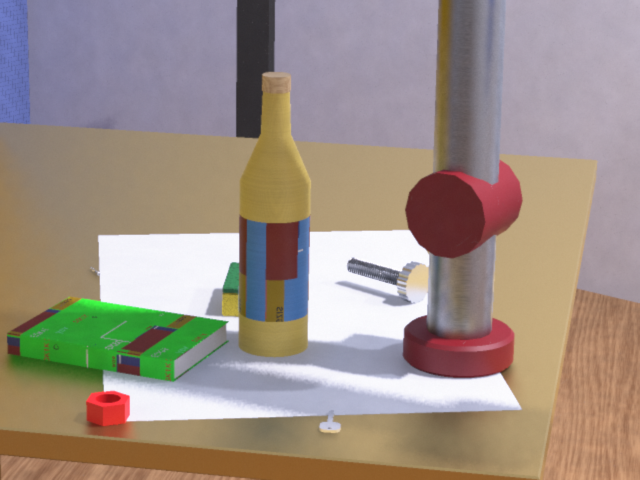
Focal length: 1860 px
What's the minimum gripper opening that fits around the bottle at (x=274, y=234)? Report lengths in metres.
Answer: About 0.07 meters.
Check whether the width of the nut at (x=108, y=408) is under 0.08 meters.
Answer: Yes.
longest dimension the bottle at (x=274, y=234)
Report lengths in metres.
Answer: About 0.31 meters.
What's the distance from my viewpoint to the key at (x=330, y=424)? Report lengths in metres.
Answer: About 1.82 meters.
